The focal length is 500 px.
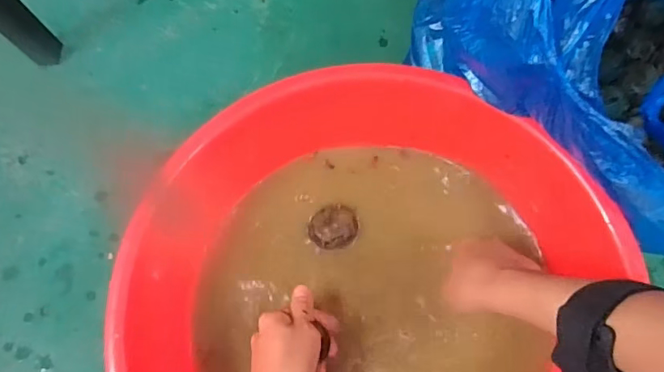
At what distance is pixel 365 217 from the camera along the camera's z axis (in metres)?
0.490

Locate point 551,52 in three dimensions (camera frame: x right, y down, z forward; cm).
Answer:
(13.5, -8.2, 30.7)

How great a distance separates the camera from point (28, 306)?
50.1 centimetres

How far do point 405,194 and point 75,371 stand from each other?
0.367 metres

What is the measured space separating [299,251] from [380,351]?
118 mm

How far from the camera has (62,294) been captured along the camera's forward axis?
19.84 inches

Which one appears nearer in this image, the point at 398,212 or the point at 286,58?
the point at 398,212

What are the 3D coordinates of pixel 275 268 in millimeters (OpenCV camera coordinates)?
(-53, 78, 468)

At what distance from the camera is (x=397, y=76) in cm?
41.6

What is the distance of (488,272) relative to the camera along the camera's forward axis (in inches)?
13.96

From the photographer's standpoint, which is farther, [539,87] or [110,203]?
[110,203]

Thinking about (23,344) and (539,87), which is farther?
(23,344)

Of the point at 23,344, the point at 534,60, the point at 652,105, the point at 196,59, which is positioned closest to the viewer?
the point at 534,60

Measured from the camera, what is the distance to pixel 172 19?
605 millimetres

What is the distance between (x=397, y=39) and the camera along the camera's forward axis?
0.581m

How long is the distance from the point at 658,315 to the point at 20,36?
2.079 ft

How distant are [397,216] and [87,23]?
1.458ft

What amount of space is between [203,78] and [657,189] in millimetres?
459

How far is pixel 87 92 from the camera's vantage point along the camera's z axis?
58.1 centimetres

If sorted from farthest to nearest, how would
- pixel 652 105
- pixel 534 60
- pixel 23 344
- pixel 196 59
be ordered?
pixel 196 59, pixel 23 344, pixel 652 105, pixel 534 60

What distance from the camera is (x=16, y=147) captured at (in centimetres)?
56.6

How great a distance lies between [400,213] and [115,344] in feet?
0.896

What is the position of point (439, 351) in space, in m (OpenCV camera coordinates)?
(0.096, 0.148, 0.445)
